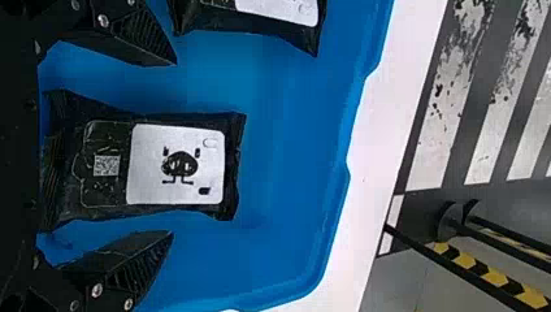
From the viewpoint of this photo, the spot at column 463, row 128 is 1.90 m away.
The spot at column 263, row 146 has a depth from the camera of 0.27 m.
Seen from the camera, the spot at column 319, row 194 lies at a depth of 0.24 m.
